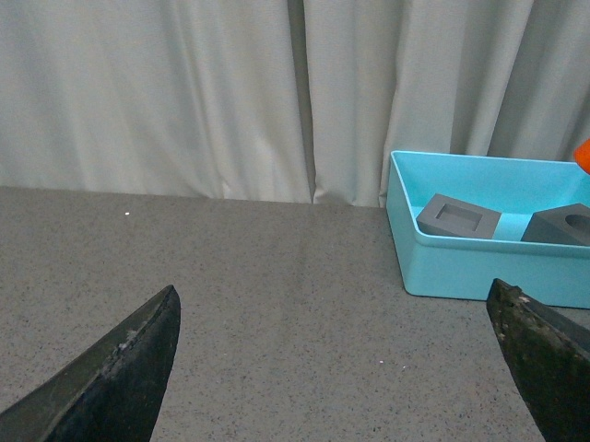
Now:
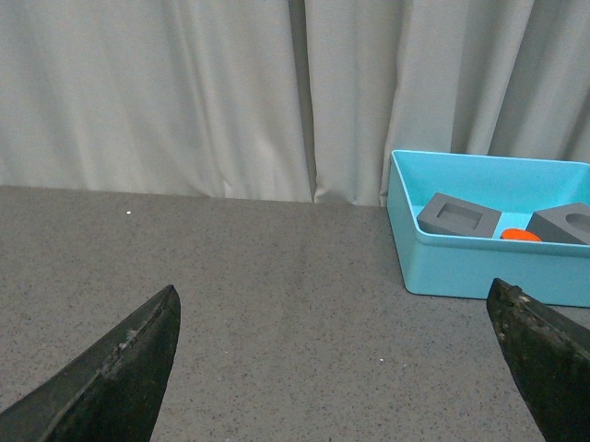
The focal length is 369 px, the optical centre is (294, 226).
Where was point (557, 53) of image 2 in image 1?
[556, 54]
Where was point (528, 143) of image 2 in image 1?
[527, 144]
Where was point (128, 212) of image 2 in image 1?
[127, 213]
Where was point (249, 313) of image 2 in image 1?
[248, 315]
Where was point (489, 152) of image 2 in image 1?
[488, 153]
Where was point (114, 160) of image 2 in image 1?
[113, 161]
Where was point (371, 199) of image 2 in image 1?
[371, 200]
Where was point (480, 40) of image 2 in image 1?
[480, 40]
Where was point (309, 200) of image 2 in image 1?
[308, 201]
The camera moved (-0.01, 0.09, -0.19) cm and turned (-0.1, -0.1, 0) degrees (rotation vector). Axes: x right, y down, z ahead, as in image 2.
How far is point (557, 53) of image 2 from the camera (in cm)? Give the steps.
In image 1: (556, 54)
Lens distortion: small
Without the rotation = (556, 54) rotated by (0.1, 0.1, 0) degrees = (557, 53)
Disparity in x = 557 - 557 = 0 px, too small to triangulate
Depth ≈ 52.8 cm
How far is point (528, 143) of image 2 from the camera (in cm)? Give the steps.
In image 1: (527, 144)
Lens distortion: small
Without the rotation = (527, 144) rotated by (0.1, 0.1, 0) degrees = (528, 143)
Disparity in x = 528 - 528 = 0 px, too small to triangulate
Depth ≈ 60.4 cm
